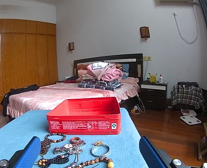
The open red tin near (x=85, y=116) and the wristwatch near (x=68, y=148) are 0.1 m apart.
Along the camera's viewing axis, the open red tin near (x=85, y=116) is 0.4 m out.
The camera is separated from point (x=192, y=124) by 1.3 m.
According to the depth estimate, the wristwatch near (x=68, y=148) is 0.3 m from the camera.
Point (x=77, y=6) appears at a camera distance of 3.2 m.
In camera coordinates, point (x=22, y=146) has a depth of 0.3 m.
